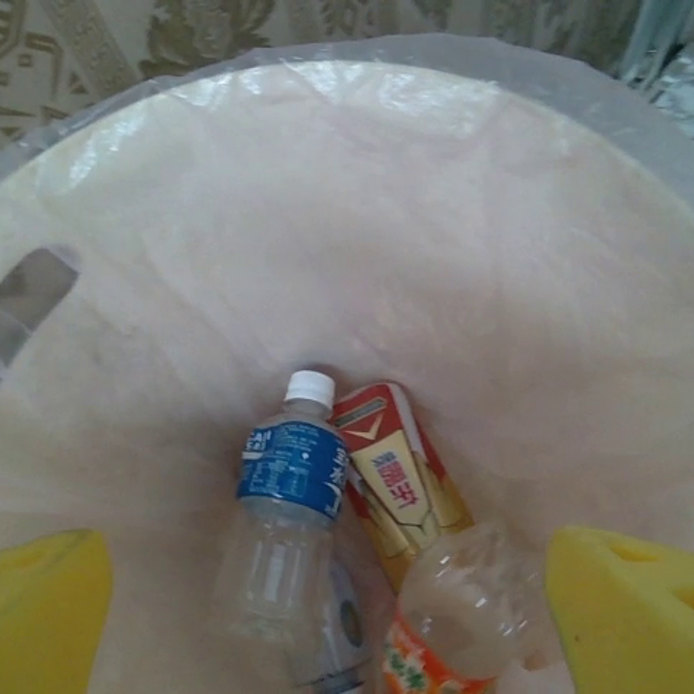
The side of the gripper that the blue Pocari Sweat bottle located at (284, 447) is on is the left.
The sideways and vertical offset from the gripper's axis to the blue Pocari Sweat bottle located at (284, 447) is 2.1 cm to the left and 12.4 cm down.
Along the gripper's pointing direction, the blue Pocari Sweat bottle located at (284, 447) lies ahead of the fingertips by 20.1 cm.
